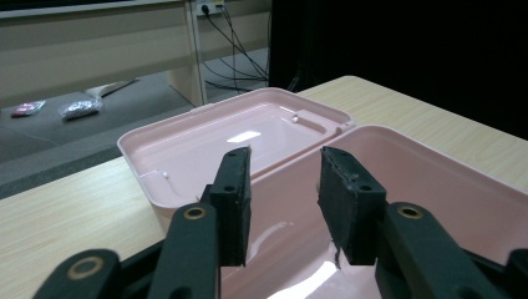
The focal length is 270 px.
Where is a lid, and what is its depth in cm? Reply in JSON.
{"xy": [268, 120], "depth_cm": 35.6}
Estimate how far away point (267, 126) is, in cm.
34.2
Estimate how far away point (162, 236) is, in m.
0.31
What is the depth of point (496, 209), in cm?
20.6
